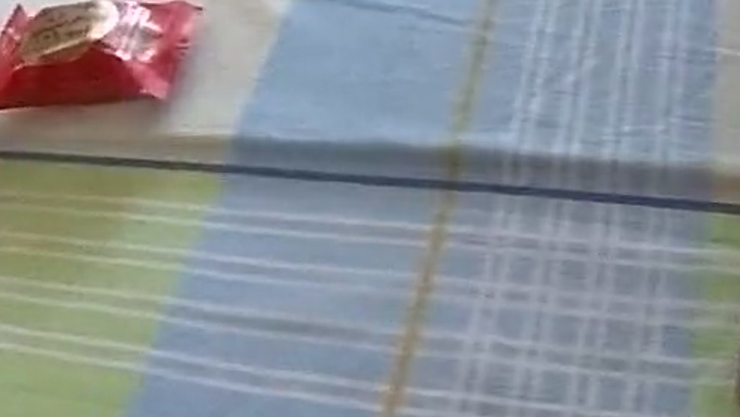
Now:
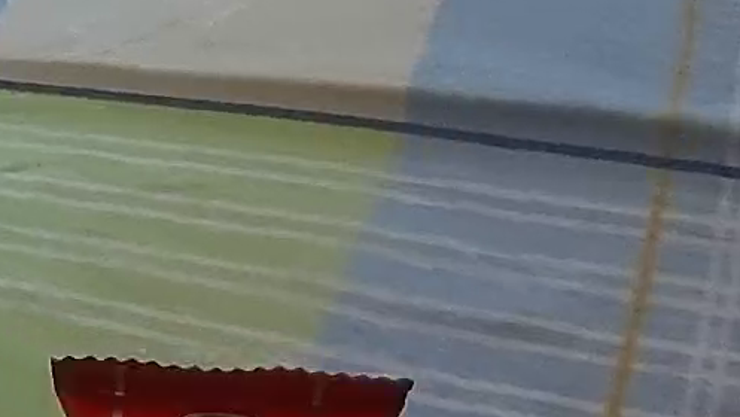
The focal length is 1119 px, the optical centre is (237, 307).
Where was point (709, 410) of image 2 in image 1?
[476, 384]
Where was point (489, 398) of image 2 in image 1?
[291, 383]
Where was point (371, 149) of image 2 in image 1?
[201, 188]
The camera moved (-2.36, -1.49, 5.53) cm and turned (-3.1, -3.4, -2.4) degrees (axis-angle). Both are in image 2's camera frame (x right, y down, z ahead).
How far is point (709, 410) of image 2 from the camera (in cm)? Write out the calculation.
Same point in image 1: (476, 384)
Lens distortion: too large to triangulate
Depth: about 22.2 cm
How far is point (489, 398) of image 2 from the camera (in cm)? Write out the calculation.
Same point in image 1: (291, 383)
Lens distortion: small
Corrected for the turn = (291, 383) rotated by (3.1, 3.4, 2.4) degrees = (356, 326)
Shift in x = 356 - 489 = -133 px
Pixels from centre = 356 - 237 = 119 px
Depth = (focal length * move right - pixels from centre * move ahead) / shift = (1119 * (-2.36) - 119 * 5.53) / (-133) = (-2640.84 - 658.07) / (-133) = -3298.91 / (-133) = 24.8 cm
